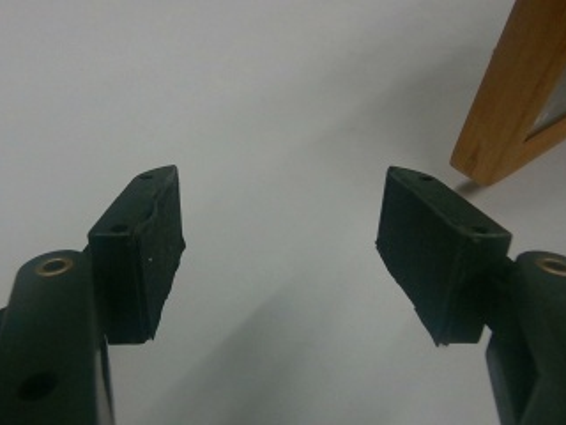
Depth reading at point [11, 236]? Estimated at 153mm.
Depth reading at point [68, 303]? Estimated at 61mm.
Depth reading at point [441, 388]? Estimated at 136mm.
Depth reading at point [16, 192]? Estimated at 168mm.
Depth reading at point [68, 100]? Estimated at 214mm.
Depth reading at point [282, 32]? Estimated at 285mm.
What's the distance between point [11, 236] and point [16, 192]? Around 26mm, point to point.
